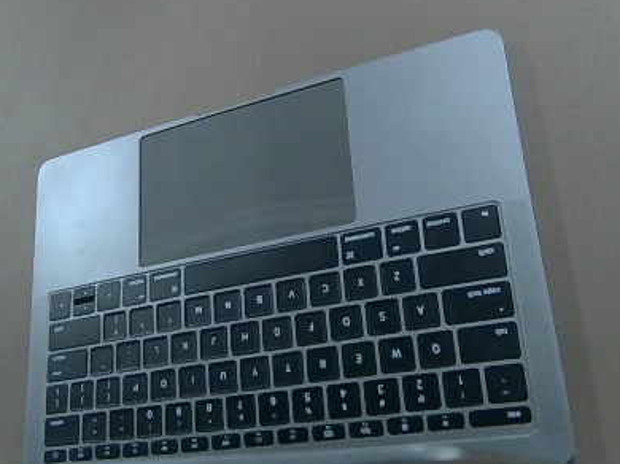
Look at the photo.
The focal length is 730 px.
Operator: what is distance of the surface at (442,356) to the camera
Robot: Around 34.1 centimetres.
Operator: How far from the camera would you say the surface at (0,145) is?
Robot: Around 52.1 centimetres.
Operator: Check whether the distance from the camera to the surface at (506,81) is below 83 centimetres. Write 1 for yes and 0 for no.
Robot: 1
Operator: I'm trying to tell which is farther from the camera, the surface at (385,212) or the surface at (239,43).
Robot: The surface at (239,43).
